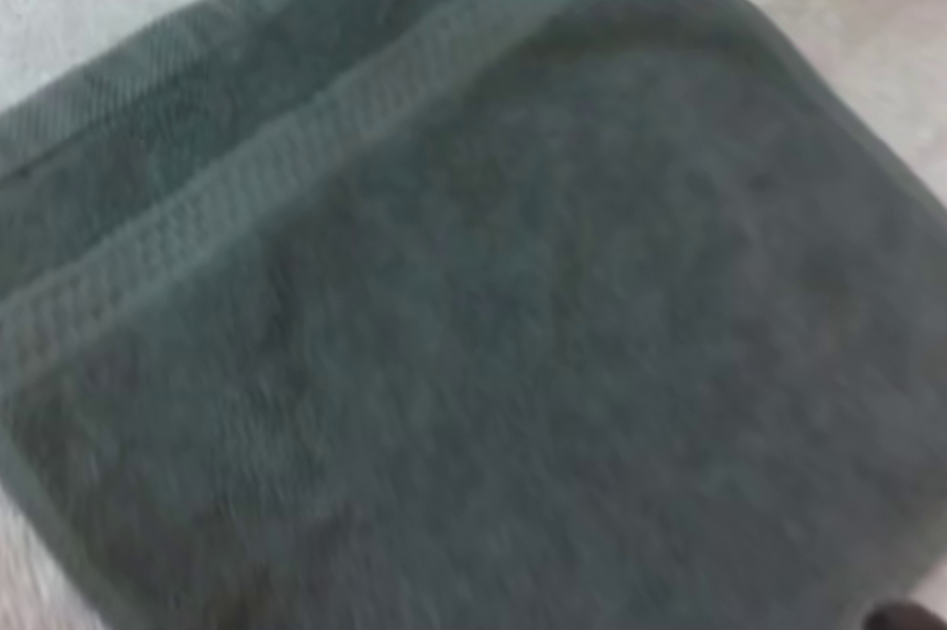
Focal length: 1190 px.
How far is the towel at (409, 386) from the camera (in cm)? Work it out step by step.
True span: about 27.1 cm
Edge pixels: (107, 621), (815, 73)
Span in pixels = sqrt((815 - 107)^2 + (621 - 73)^2) = 895 px
Depth = focal length * true span / span in pixels = 1190 * 27.1 / 895 = 36.0 cm
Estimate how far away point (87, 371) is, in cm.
31.0
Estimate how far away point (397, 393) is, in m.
0.332
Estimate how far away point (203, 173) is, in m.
0.333
